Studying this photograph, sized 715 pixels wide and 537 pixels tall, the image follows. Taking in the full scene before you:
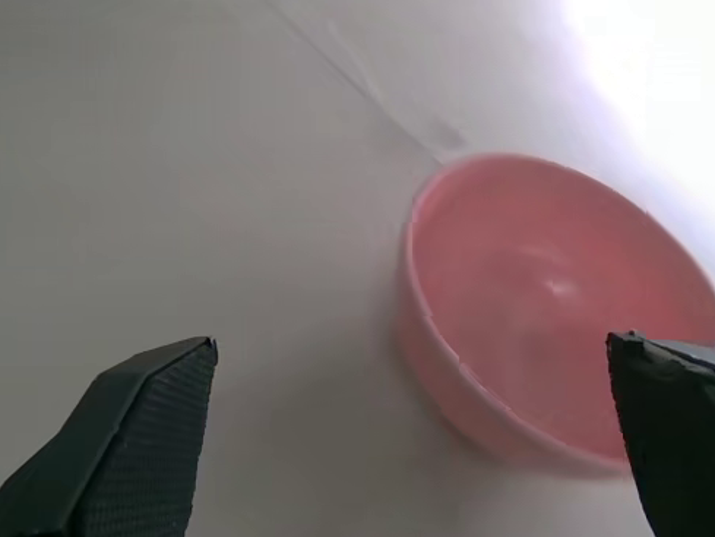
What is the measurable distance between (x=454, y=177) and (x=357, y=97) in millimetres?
118

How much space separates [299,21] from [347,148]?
106 mm

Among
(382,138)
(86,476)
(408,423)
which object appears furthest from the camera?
(382,138)

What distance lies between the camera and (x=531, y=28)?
0.452m

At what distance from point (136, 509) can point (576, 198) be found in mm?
224

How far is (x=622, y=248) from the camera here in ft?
0.817

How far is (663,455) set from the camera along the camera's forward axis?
8.0cm

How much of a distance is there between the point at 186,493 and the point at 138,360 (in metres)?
0.021

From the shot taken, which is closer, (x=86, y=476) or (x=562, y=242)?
(x=86, y=476)

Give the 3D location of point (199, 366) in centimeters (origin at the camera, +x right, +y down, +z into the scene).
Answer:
(-2.6, 1.6, 9.4)

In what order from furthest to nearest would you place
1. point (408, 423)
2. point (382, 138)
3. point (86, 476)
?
point (382, 138) > point (408, 423) > point (86, 476)

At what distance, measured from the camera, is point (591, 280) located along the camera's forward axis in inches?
9.98

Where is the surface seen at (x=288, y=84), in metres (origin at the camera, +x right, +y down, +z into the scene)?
(-0.036, -0.096, 0.305)

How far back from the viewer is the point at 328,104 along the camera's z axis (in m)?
0.307

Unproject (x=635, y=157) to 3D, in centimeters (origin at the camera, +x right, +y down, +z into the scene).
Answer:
(18.6, -7.4, 38.8)

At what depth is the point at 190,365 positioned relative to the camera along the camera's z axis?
9.0 cm

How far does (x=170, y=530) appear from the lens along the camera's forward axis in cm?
7.7

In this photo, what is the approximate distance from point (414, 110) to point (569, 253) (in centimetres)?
12.7

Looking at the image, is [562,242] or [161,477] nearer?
[161,477]

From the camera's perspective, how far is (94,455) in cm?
6.2

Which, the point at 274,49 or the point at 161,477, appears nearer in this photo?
the point at 161,477

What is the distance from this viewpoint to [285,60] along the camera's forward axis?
31.6cm

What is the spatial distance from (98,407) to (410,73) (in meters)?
0.318
